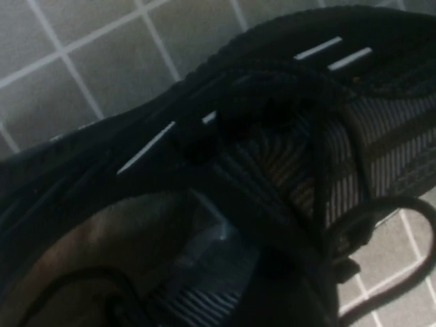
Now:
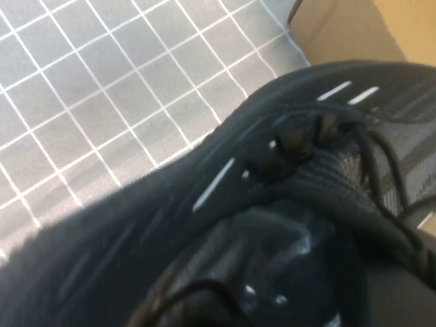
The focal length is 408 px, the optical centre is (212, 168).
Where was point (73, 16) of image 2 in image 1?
out of view
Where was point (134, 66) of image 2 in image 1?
out of view
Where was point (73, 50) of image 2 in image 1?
out of view
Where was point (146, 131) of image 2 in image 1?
out of view
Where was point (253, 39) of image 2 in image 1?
out of view
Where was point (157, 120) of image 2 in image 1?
out of view
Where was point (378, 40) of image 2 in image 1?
out of view
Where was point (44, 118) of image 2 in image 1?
out of view
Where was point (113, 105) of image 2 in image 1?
out of view
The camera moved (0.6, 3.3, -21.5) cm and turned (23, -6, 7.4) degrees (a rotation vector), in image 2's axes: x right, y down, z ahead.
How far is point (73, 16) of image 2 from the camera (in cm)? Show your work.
In image 1: out of view, so can't triangulate
Depth ~ 42.2 cm
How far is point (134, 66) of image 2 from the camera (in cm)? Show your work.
In image 1: out of view, so can't triangulate
Depth ~ 41.9 cm
